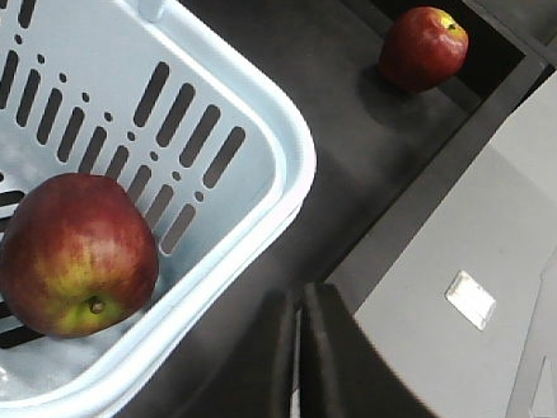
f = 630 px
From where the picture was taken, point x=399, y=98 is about 620 millimeters away.
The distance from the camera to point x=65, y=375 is 327 millimeters.
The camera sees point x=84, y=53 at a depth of 318 millimeters.
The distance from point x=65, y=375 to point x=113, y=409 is 149 millimeters.
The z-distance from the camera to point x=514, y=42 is 655 millimeters.
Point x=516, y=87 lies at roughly 593 millimeters from the camera.
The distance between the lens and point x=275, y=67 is 562 millimeters.
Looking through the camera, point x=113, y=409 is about 192 millimeters away.
